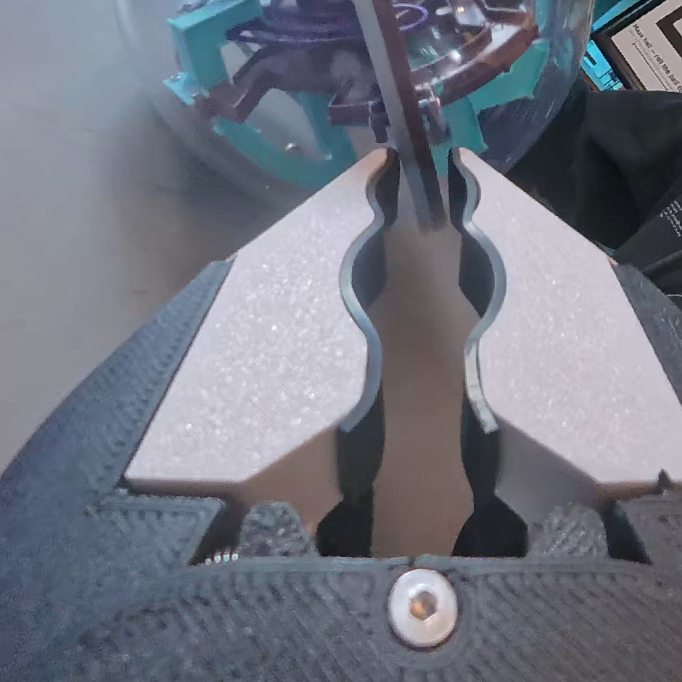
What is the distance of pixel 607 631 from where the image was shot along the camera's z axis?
0.053m

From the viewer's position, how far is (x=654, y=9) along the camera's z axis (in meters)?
0.767

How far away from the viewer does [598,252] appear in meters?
0.092

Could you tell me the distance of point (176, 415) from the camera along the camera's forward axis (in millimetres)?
78

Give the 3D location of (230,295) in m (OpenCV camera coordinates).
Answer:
(-0.016, -0.008, 0.093)

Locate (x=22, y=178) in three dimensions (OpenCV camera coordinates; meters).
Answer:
(-0.081, -0.045, 0.161)

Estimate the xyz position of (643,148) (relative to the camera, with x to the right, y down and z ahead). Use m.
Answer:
(0.255, -0.161, 0.436)

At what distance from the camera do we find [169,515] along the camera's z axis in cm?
7.0

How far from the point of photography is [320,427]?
7.4 cm

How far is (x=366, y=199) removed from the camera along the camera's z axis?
10.9cm

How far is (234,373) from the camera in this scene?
82mm

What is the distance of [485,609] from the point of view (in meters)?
0.055
